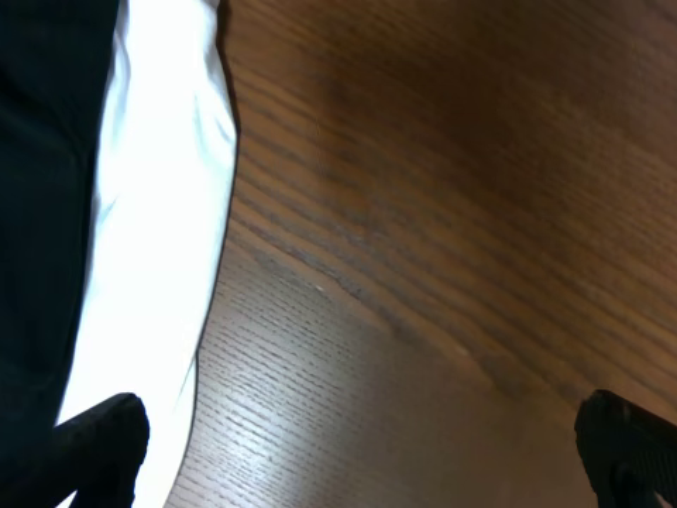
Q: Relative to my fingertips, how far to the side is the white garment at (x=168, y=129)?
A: Left 3.5 inches
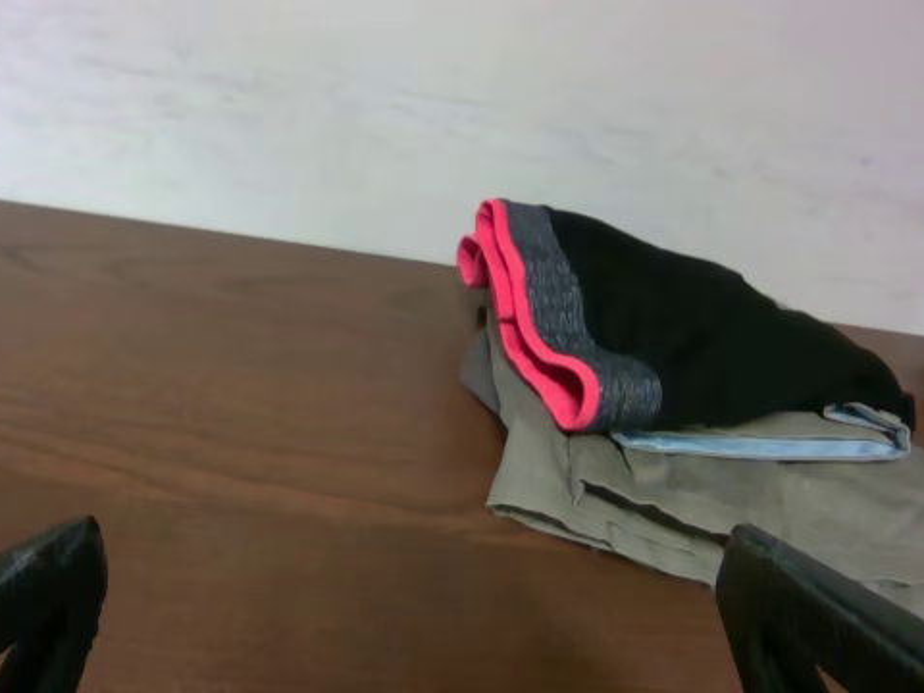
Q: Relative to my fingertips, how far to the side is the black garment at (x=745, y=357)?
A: Right 8.0 inches
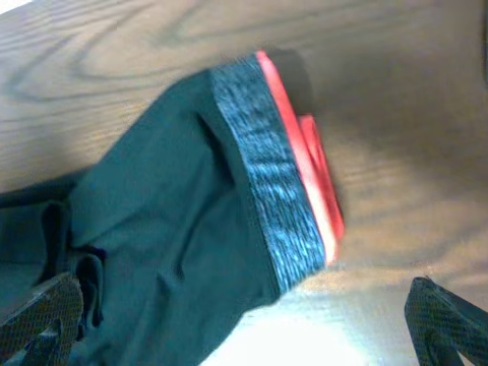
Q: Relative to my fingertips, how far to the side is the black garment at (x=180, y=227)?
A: Left 2.0 inches
